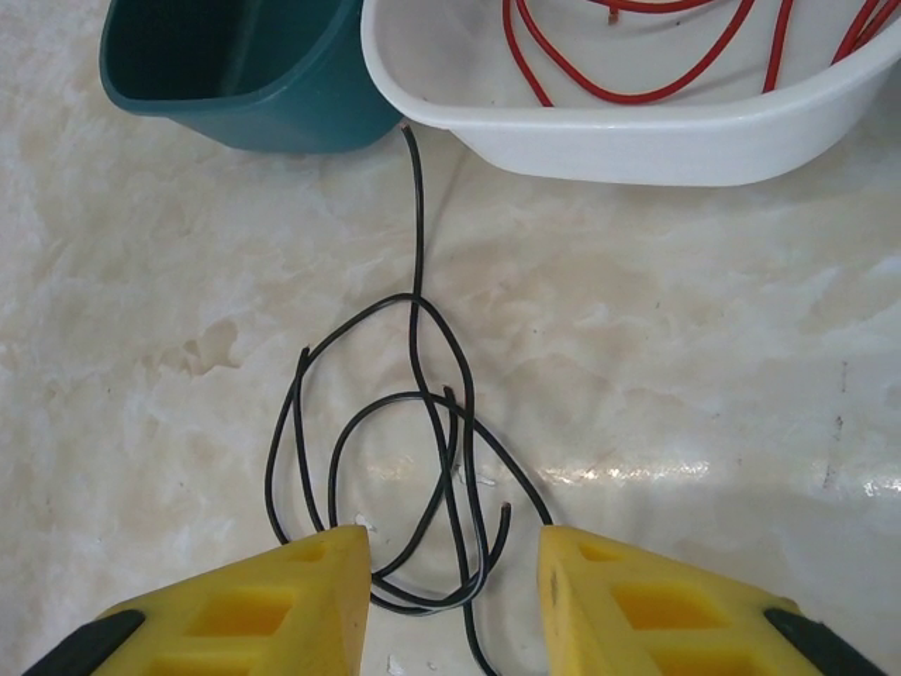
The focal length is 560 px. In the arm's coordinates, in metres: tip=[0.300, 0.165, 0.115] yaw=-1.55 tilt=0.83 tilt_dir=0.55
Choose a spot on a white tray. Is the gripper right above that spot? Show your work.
White tray: pixel (439, 59)
Going straight down, the gripper lands at: (604, 515)
Offset right in the picture ≈ -0.042 m
Offset up in the picture ≈ 0.170 m
Picture right, in the arm's axes = (cos(yaw), sin(yaw)) = (cos(-1.55), sin(-1.55)) = (0.021, -1.000)
Picture up, in the arm's axes = (-sin(yaw), cos(yaw)) = (1.000, 0.021)
Move = offset right × picture right + offset up × picture up = -0.042 × (0.021, -1.000) + 0.170 × (1.000, 0.021) = (0.169, 0.046) m
Target = tip + move = (0.300, 0.165) + (0.169, 0.046) = (0.469, 0.211) m
Length of the move = √(0.169² + 0.046²) = 0.175 m
Lined up (within 0.02 m)? 0.175 ≥ 0.02, so no
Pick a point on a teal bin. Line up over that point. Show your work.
Teal bin: pixel (232, 76)
Going straight down, the gripper lands at: (604, 515)
Offset right in the picture ≈ -0.188 m
Offset up in the picture ≈ 0.234 m
Picture right, in the arm's axes = (cos(yaw), sin(yaw)) = (cos(-1.55), sin(-1.55)) = (0.021, -1.000)
Picture up, in the arm's axes = (-sin(yaw), cos(yaw)) = (1.000, 0.021)
Move = offset right × picture right + offset up × picture up = -0.188 × (0.021, -1.000) + 0.234 × (1.000, 0.021) = (0.230, 0.193) m
Target = tip + move = (0.300, 0.165) + (0.230, 0.193) = (0.530, 0.358) m
Length of the move = √(0.230² + 0.193²) = 0.300 m
Already lined up (within 0.02 m)? 0.300 ≥ 0.02, so no
